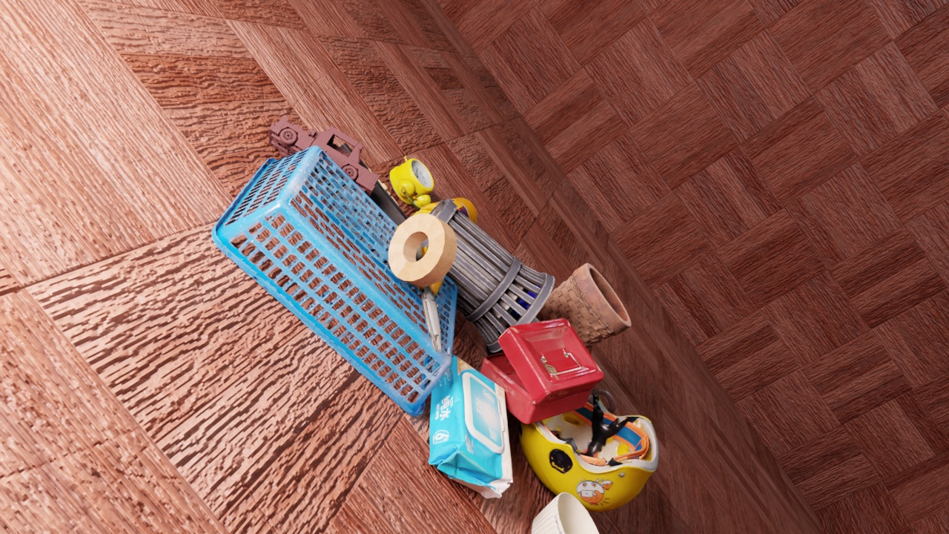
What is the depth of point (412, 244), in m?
0.88
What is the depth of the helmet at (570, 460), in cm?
110.8
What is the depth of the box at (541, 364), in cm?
107.8
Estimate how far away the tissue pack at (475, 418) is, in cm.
95.3
